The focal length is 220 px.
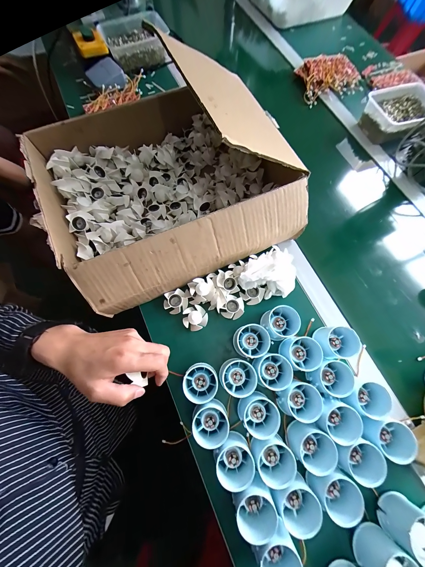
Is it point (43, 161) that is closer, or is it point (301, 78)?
point (43, 161)

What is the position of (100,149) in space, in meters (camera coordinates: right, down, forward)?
(-0.220, -0.262, 0.426)

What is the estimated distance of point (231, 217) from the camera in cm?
33.9

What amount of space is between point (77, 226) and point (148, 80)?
0.533 m

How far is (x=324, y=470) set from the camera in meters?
0.294

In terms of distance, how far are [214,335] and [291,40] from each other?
1098 mm

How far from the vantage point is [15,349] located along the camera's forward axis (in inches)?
11.73

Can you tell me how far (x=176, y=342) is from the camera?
0.406 meters

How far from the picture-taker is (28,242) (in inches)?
36.84

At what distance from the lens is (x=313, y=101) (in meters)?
0.612

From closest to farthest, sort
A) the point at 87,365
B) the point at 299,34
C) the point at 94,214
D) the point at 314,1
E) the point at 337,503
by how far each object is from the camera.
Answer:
the point at 87,365, the point at 337,503, the point at 94,214, the point at 314,1, the point at 299,34

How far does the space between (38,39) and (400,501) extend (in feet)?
4.897

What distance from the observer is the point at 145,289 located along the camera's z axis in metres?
0.348

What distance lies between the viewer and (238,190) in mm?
434

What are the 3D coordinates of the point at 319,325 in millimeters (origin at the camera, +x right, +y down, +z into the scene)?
(196, 77, 398)

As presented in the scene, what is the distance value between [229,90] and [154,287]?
0.428m

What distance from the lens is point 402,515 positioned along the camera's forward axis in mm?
295

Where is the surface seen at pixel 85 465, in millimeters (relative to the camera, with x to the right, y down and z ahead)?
(-227, 325, 388)

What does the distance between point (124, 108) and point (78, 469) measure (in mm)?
653

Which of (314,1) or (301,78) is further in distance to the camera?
(314,1)

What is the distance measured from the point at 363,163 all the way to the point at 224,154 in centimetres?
43.4

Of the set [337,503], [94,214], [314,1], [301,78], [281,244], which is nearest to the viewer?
[337,503]
